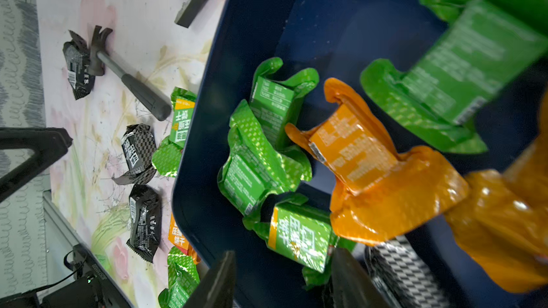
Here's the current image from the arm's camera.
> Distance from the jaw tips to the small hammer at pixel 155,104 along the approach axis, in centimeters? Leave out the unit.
15.9
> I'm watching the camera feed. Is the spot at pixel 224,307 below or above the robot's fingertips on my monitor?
below
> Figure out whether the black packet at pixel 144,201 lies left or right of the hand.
left
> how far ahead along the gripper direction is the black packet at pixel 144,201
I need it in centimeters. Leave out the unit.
13.8
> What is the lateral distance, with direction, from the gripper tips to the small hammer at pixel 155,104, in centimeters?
13.5 to the left
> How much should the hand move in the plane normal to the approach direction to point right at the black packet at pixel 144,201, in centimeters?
16.5 to the left / 9.2 down
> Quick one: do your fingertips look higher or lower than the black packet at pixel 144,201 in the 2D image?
lower
